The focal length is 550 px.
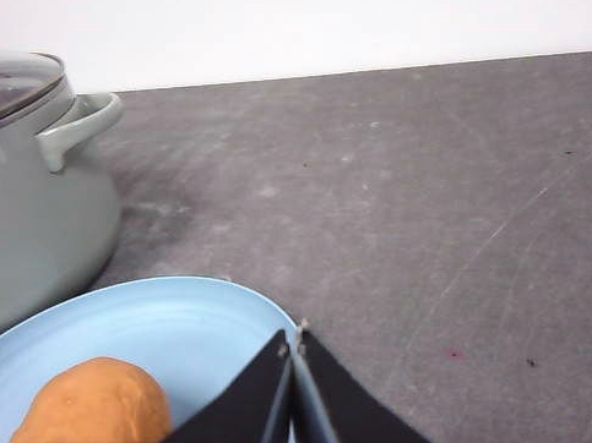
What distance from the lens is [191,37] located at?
756 mm

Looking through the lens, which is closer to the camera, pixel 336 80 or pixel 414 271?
pixel 414 271

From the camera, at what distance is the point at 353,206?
0.44m

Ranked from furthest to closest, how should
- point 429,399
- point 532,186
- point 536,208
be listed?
1. point 532,186
2. point 536,208
3. point 429,399

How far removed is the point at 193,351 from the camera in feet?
1.03

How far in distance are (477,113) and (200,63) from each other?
39.5cm

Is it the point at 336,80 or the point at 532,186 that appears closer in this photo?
the point at 532,186

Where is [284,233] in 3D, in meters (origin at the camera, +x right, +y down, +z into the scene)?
(-0.008, 0.009, 0.422)

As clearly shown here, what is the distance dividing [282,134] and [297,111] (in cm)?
6.2

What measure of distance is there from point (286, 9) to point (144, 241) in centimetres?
41.0

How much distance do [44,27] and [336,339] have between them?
2.267 feet

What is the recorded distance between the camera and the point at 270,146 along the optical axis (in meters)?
0.57

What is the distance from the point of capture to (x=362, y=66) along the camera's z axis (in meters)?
0.74

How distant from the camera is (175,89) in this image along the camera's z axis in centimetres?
80.4

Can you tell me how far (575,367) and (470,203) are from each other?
0.17 metres

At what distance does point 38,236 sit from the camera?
1.082ft

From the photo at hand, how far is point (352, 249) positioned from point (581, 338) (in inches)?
6.08

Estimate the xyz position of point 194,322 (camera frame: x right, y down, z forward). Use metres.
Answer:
(-0.062, 0.062, 0.335)

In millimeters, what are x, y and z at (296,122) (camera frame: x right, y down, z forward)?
(0, -110, 621)

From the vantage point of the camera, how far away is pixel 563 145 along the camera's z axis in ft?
1.56

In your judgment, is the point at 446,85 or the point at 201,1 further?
the point at 201,1

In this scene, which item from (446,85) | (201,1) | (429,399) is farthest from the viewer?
(201,1)

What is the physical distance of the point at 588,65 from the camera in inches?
24.81
